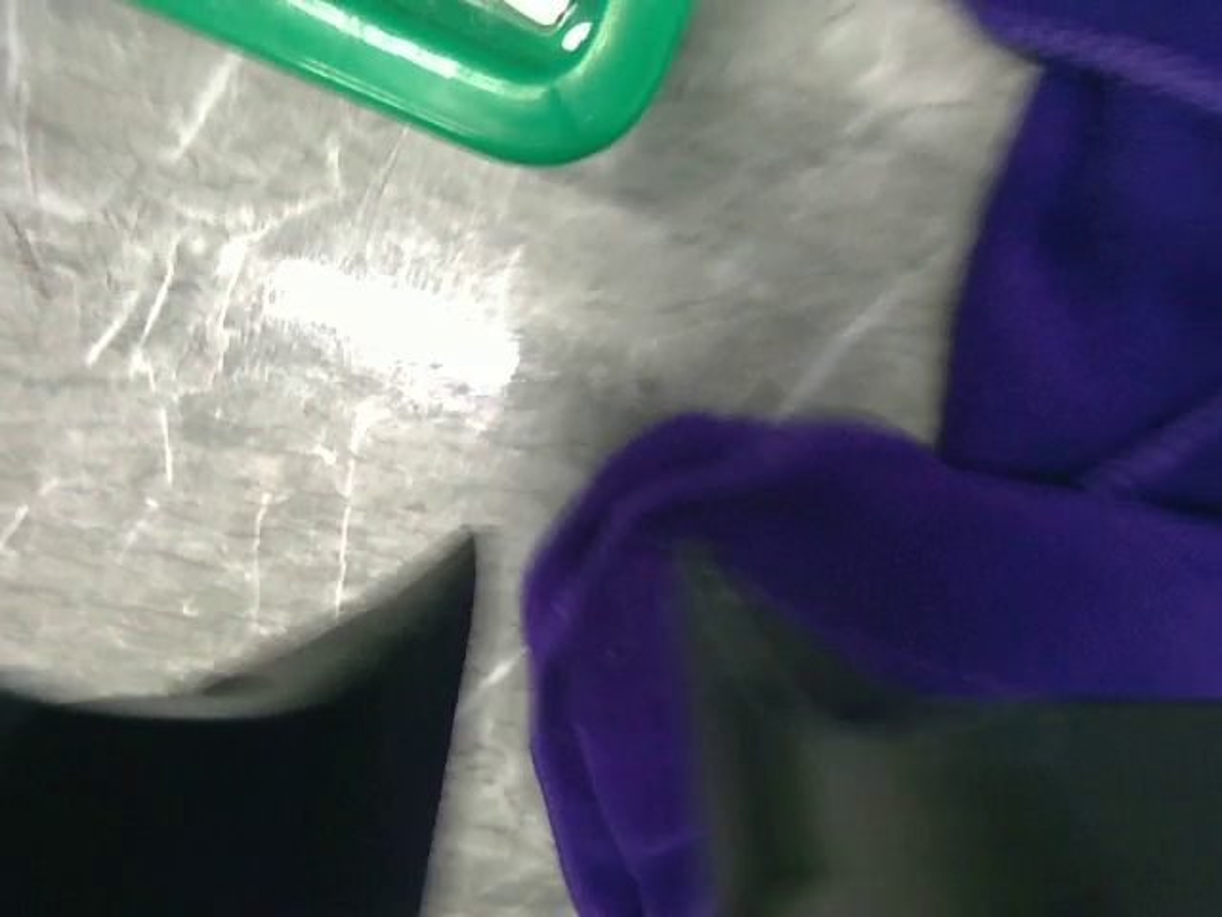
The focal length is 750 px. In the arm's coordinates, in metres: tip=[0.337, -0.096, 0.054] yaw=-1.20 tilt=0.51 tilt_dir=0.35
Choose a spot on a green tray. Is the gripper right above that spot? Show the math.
Green tray: at (527, 81)
Spot straight below the gripper: (584, 476)
Offset right in the image ≈ -0.005 m
Offset up in the image ≈ 0.081 m
Image right, in the arm's axes = (cos(yaw), sin(yaw)) = (cos(-1.20), sin(-1.20)) = (0.362, -0.932)
Image up, in the arm's axes = (-sin(yaw), cos(yaw)) = (0.932, 0.362)
Move = offset right · image right + offset up · image up = -0.005 · (0.362, -0.932) + 0.081 · (0.932, 0.362) = (0.074, 0.034) m
Target = tip + move = (0.337, -0.096) + (0.074, 0.034) = (0.411, -0.062) m
Length of the move = √(0.074² + 0.034²) = 0.081 m
Lined up (within 0.02 m)? 0.081 ≥ 0.02, so no
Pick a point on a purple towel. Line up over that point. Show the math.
Purple towel: at (1033, 558)
Spot straight below the gripper: (584, 476)
Offset right in the image ≈ 0.103 m
Offset up in the image ≈ -0.010 m
Image right, in the arm's axes = (cos(yaw), sin(yaw)) = (cos(-1.20), sin(-1.20)) = (0.362, -0.932)
Image up, in the arm's axes = (-sin(yaw), cos(yaw)) = (0.932, 0.362)
Move = offset right · image right + offset up · image up = 0.103 · (0.362, -0.932) + (-0.010) · (0.932, 0.362) = (0.028, -0.100) m
Target = tip + move = (0.337, -0.096) + (0.028, -0.100) = (0.365, -0.196) m
Length of the move = √(0.028² + (-0.100)²) = 0.104 m
Lined up to begin with (within 0.02 m)? 0.104 ≥ 0.02, so no
